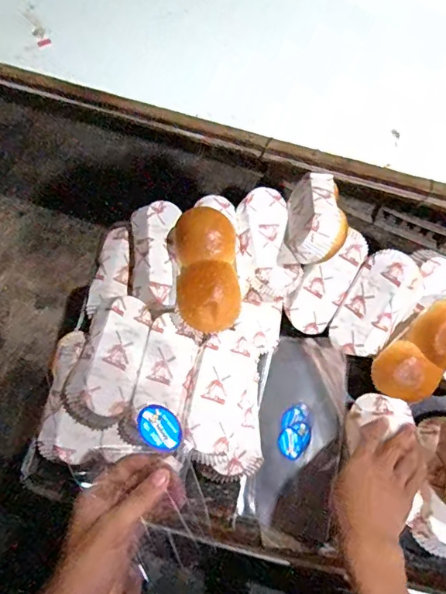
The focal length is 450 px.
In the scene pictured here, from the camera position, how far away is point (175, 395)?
1.634ft

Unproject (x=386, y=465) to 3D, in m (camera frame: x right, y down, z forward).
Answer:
(0.167, 0.173, 0.462)

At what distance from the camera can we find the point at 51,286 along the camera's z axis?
0.84 metres

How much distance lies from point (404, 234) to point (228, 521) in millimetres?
610

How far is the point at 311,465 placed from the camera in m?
0.56

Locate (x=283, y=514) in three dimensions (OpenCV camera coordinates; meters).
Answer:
(0.071, 0.259, 0.539)

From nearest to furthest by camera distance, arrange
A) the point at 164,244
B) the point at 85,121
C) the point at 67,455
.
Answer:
the point at 67,455 → the point at 164,244 → the point at 85,121

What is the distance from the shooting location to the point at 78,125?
76.8 centimetres

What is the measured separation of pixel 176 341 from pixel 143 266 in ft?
0.33

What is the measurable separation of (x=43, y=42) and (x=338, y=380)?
2.150ft

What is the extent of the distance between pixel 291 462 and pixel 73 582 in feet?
1.08

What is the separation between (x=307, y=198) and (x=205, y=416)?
0.942 ft

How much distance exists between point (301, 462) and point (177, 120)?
1.554ft

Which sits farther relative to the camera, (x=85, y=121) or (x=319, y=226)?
(x=85, y=121)

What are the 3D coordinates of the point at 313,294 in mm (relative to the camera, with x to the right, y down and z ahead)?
(119, -4, 590)

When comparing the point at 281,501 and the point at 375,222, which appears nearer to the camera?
the point at 281,501

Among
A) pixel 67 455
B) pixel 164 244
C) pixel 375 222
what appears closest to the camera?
pixel 67 455

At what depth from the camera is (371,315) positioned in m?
0.56

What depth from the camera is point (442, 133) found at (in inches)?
24.42

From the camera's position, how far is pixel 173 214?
57.9 cm

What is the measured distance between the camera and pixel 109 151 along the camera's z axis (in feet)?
2.75

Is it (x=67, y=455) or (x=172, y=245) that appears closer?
(x=67, y=455)

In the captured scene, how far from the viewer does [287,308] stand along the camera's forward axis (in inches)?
23.96
